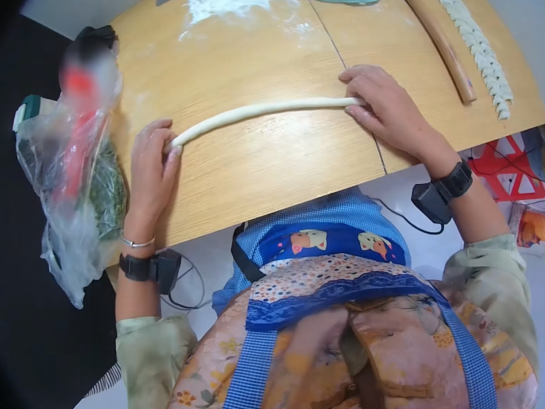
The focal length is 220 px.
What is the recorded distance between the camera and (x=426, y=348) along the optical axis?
0.377ft

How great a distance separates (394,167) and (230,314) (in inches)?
11.11

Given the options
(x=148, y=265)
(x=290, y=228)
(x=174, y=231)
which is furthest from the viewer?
(x=290, y=228)

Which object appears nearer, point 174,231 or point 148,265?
point 148,265

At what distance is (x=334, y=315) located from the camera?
175 mm

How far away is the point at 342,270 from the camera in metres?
0.242

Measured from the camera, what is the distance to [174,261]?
0.303 metres

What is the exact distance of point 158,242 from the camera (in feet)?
1.106

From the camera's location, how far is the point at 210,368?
156 mm

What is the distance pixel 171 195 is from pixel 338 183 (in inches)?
9.87

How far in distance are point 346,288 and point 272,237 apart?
22.9 cm

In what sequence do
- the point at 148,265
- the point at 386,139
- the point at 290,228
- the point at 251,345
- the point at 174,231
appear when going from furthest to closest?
the point at 290,228 > the point at 174,231 > the point at 148,265 > the point at 386,139 > the point at 251,345

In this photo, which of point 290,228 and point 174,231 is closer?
point 174,231

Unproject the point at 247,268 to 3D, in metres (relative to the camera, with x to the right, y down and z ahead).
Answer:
(-0.048, 0.116, 0.395)

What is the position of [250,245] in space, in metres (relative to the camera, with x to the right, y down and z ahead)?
(-0.042, 0.076, 0.415)

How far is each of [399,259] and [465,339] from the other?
26.3 centimetres

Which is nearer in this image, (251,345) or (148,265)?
(251,345)

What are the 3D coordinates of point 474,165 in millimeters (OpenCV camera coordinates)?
(1049, -210, 804)

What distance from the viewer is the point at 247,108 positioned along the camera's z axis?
0.295m

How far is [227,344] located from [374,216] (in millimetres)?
391

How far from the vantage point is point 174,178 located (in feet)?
1.038

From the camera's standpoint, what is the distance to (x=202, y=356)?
0.161m

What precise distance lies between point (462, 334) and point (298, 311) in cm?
16.6
